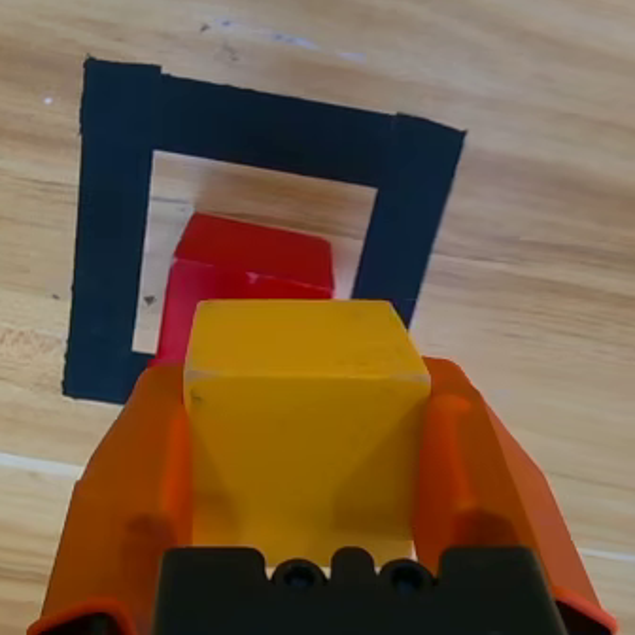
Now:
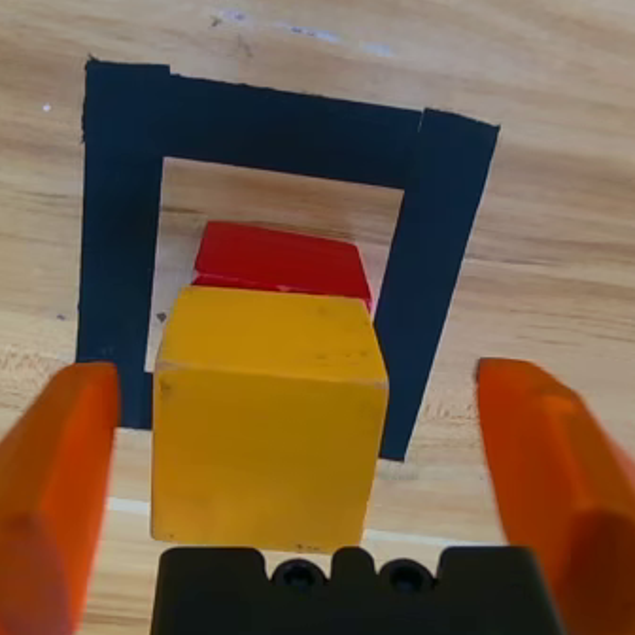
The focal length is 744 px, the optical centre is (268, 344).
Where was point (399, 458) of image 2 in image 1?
hidden
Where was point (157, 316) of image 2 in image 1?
[145, 299]
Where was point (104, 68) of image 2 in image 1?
[101, 67]
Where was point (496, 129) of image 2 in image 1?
[462, 134]
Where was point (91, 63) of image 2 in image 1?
[89, 61]
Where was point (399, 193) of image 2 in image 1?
[373, 191]
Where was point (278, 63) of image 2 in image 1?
[261, 67]
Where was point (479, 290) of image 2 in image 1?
[445, 284]
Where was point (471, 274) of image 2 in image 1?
[438, 269]
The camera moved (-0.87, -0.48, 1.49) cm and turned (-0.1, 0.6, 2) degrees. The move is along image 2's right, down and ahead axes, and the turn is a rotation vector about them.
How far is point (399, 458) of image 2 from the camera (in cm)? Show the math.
Match in image 1: hidden, so can't triangulate
Depth: about 22.8 cm
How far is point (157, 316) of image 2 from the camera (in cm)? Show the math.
Match in image 1: (145, 299)
Lens distortion: small
Corrected for the turn = (145, 299) rotated by (0.1, -0.6, -2) degrees = (135, 302)
Shift in x = 135 - 157 = -22 px
Pixels from centre = 135 - 268 = -133 px
Depth = (focal length * move right - pixels from centre * move ahead) / shift = (744 * (-0.87) - (-133) * 1.49) / (-22) = (-647.28 - (-198.17)) / (-22) = -449.11 / (-22) = 20.4 cm
